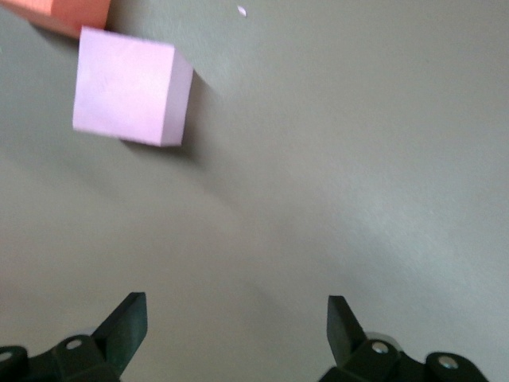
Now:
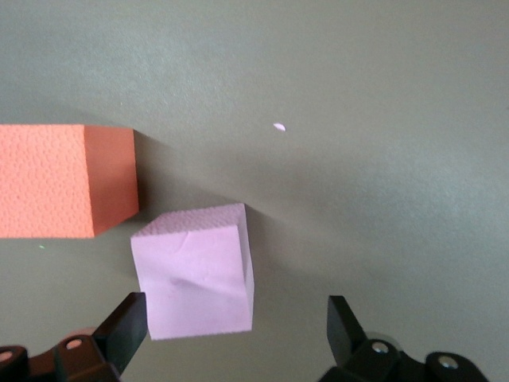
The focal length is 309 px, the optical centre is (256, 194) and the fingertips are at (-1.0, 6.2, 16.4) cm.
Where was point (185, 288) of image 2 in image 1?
[115, 90]
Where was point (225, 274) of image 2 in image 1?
[152, 86]
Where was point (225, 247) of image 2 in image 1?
[159, 62]
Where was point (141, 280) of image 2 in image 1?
[80, 71]
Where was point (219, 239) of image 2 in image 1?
[157, 54]
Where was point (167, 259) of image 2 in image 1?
[108, 59]
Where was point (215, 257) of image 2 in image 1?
[148, 68]
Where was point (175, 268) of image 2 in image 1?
[112, 68]
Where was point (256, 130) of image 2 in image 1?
[222, 7]
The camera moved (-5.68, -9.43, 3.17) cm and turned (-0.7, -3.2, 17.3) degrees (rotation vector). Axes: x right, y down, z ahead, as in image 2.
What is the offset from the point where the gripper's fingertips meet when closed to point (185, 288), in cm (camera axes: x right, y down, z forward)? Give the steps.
Same point in image 1: (115, 90)
Lens distortion: small
With the camera's turn undone = (115, 90) rotated by (0.7, 3.2, -17.3) degrees = (110, 132)
Parallax in y = 132 - 288 = -156 px
Pixels from centre = 132 - 194 = -62 px
Depth = (focal length × move down - pixels from centre × move ahead) / parallax = (309 × (-9.43) - (-62) × 3.17) / (-156) = (-2913.87 - (-196.54)) / (-156) = -2717.33 / (-156) = 17.4 cm
Right of the camera = (x - centre x) × depth / focal length = (185 - 256) × 17.4 / 309 = -4.0 cm
Down from the camera = (y - centre y) × depth / focal length = (288 - 194) × 17.4 / 309 = 5.3 cm
From the fingertips = (right, down, depth) - fingertips = (-4.0, 5.3, 17.4) - (-1.0, 6.2, 16.4) = (-3.0, -0.9, 1.0) cm
If I closed now, would that point be between the fingertips? maybe
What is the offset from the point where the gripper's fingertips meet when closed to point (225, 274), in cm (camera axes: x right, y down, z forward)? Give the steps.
Same point in image 1: (152, 86)
Lens distortion: small
With the camera's turn undone = (152, 86) rotated by (0.7, 3.2, -17.3) degrees = (143, 117)
Parallax in y = 117 - 274 = -157 px
Pixels from centre = 117 - 194 = -77 px
Depth = (focal length × move down - pixels from centre × move ahead) / parallax = (309 × (-9.43) - (-77) × 3.17) / (-157) = (-2913.87 - (-244.09)) / (-157) = -2669.78 / (-157) = 17.0 cm
Right of the camera = (x - centre x) × depth / focal length = (225 - 256) × 17.0 / 309 = -1.7 cm
Down from the camera = (y - centre y) × depth / focal length = (274 - 194) × 17.0 / 309 = 4.4 cm
From the fingertips = (right, down, depth) - fingertips = (-1.7, 4.4, 17.0) - (-1.0, 6.2, 16.4) = (-0.7, -1.8, 0.6) cm
If I closed now, would that point be between the fingertips? maybe
